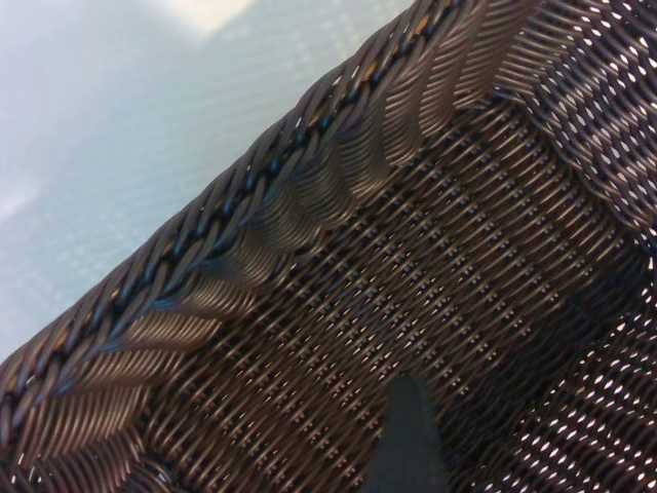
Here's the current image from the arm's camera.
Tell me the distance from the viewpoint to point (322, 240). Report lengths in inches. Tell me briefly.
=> In this image, the depth of point (322, 240) is roughly 11.2 inches.
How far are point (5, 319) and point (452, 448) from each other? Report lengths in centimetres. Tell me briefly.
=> Measured in 3D, the distance from point (5, 319) to point (452, 448) is 24.9 centimetres.
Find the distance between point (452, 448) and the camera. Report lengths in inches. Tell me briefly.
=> In camera coordinates, point (452, 448) has a depth of 12.0 inches.
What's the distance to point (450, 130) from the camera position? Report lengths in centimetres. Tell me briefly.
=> The distance between the lens and point (450, 130) is 29.3 centimetres.
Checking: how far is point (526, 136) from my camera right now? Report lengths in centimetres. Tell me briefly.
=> Relative to the camera, point (526, 136) sits at a depth of 29.9 centimetres.
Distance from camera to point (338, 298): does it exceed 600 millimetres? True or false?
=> False.
